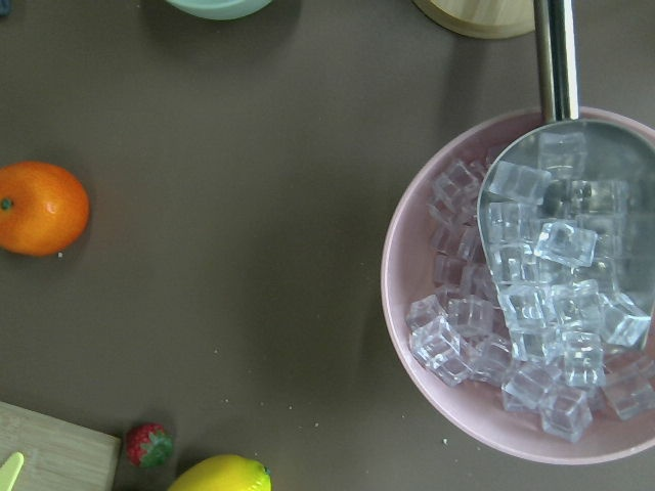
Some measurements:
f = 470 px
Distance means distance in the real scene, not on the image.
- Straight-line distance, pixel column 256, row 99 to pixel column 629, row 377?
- 32.6 cm
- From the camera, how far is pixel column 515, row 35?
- 36.6 cm
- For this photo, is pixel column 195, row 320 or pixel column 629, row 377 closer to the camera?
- pixel column 629, row 377
